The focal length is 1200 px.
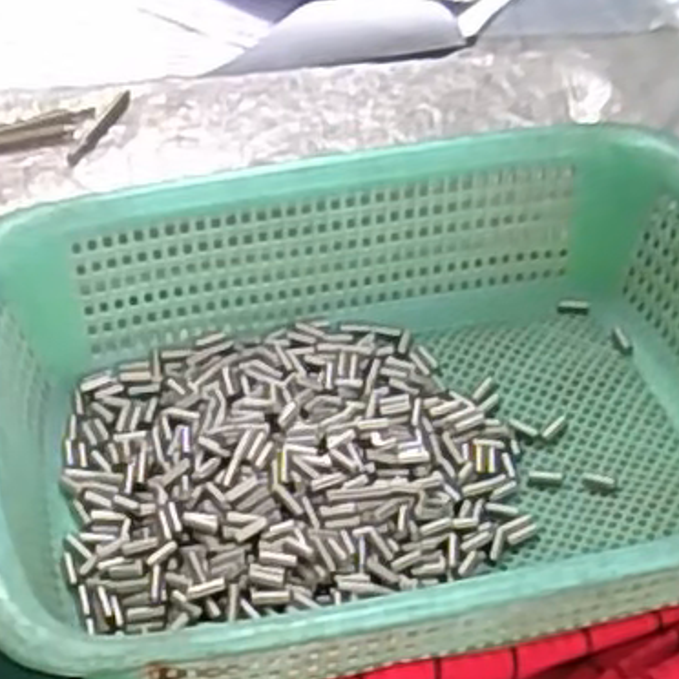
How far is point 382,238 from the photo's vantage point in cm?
50.6

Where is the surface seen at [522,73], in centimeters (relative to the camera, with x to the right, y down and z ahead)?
(9.2, -13.1, 62.6)

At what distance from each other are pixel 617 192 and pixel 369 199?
0.10m

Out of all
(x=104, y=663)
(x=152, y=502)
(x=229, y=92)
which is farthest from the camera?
(x=229, y=92)

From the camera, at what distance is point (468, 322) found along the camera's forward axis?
1.711 feet

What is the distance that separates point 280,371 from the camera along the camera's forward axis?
1.582 feet

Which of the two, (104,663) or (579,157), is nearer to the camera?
(104,663)

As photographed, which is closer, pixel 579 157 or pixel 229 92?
pixel 579 157

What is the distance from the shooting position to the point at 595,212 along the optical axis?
1.689 ft

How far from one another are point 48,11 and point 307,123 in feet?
0.72

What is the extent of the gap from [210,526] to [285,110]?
0.25m

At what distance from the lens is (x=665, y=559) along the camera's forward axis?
0.34m

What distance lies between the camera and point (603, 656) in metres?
0.38

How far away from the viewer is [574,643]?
377 mm

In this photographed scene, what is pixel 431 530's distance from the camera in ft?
1.42

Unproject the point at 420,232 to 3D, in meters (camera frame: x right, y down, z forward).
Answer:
(0.034, -0.043, 0.510)

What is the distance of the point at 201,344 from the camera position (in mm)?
502

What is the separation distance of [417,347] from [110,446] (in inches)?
5.36

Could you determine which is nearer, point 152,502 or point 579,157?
point 152,502

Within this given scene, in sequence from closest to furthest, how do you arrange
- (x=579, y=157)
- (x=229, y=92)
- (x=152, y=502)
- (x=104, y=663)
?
(x=104, y=663) < (x=152, y=502) < (x=579, y=157) < (x=229, y=92)

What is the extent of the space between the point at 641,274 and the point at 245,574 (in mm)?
216

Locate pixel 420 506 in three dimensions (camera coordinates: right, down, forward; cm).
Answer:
(3.0, 6.2, 43.6)

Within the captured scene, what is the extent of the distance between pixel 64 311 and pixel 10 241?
36 millimetres
